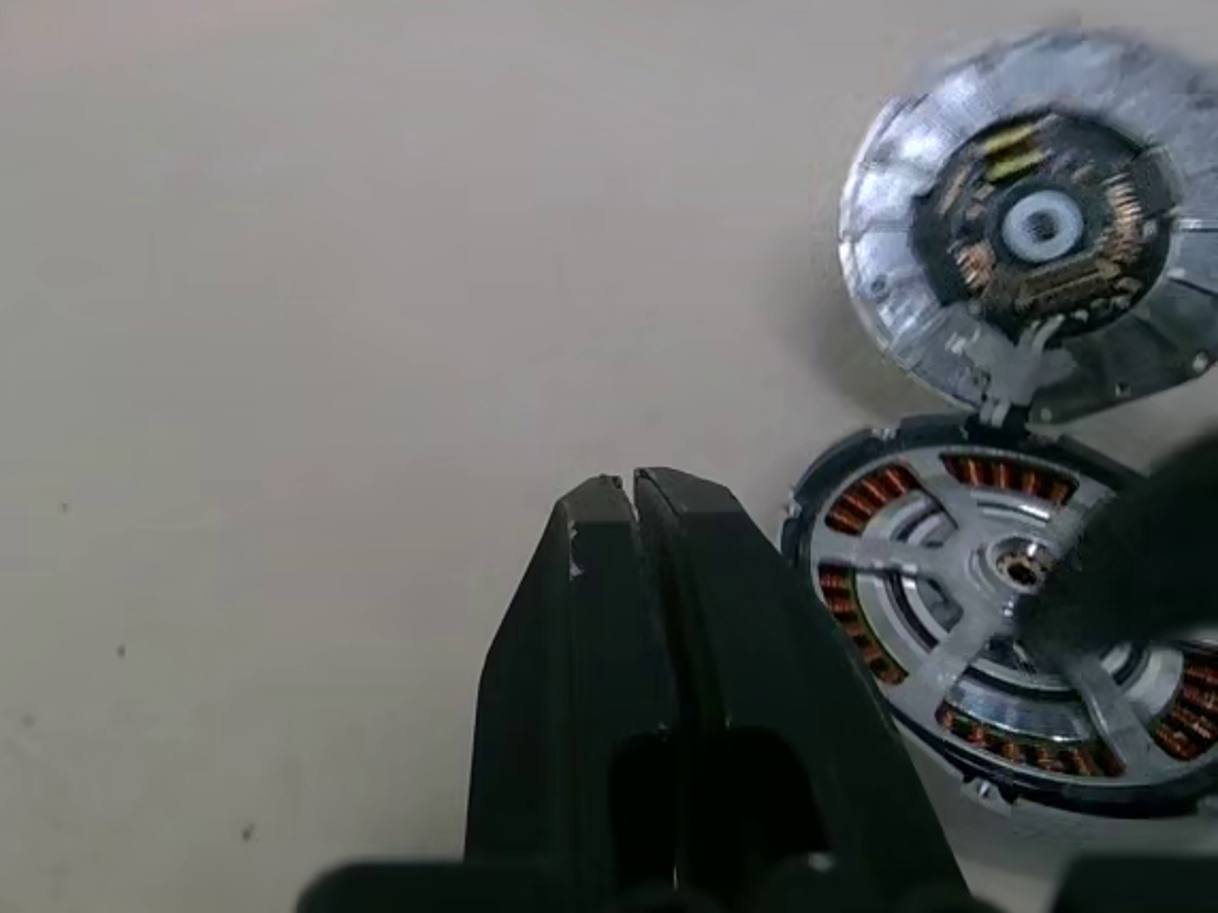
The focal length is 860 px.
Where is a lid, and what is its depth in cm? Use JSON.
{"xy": [1031, 210], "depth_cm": 18.3}
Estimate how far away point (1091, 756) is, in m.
0.136
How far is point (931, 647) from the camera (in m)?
0.150
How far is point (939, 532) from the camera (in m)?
0.167
